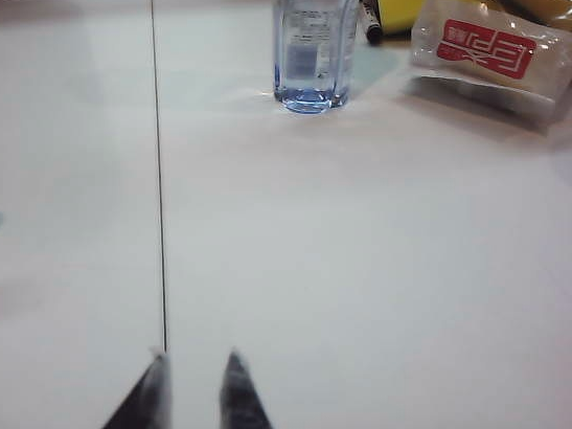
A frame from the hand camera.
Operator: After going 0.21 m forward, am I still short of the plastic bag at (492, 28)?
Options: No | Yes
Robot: Yes
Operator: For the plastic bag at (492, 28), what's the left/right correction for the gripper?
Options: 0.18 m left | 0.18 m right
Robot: 0.18 m right
